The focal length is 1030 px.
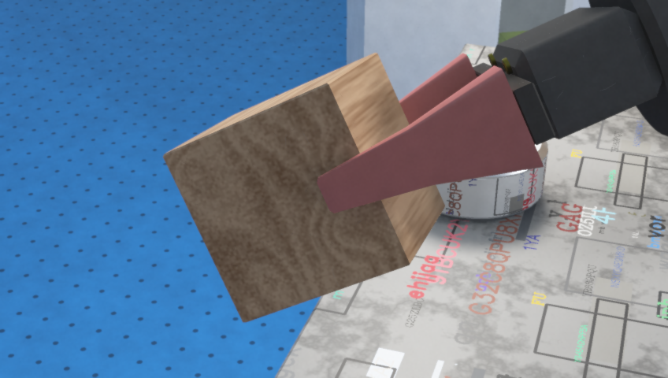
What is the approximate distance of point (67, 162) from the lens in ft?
8.34

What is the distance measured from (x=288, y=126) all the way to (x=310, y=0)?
3333mm

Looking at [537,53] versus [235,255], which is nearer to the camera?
[537,53]

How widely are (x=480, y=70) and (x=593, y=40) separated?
66 mm

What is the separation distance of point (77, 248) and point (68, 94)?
2.657 feet

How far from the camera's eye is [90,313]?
201.2cm

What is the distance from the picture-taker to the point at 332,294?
1.716ft

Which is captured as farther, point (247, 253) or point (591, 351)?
point (591, 351)

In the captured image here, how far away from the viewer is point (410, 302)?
517mm

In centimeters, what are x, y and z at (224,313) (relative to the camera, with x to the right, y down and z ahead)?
(-21.4, 24.3, 201.3)

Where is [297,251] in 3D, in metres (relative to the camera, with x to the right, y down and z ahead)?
(-0.011, 0.018, 0.302)

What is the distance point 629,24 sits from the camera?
0.28 m

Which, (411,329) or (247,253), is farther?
(411,329)

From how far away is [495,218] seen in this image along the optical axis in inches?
22.88

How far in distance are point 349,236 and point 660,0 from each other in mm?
108

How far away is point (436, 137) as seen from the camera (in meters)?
0.28

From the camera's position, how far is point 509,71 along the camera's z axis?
0.30 meters
